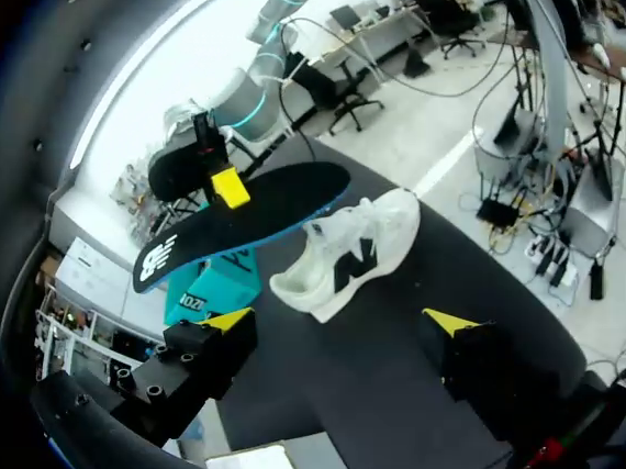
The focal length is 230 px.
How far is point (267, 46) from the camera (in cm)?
45.9
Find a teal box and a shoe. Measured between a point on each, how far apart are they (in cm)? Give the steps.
Teal box: at (226, 287), depth ≈ 48.7 cm
Shoe: at (358, 245), depth ≈ 36.2 cm
Gap across the image ≈ 31.6 cm
Depth gap = 48.7 - 36.2 = 12.5 cm
Total distance = sqrt(gap across the image^2 + depth gap^2) = sqrt(31.6^2 + 12.5^2) = 34.0 cm
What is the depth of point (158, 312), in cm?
234.2
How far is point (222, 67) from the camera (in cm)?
222.5
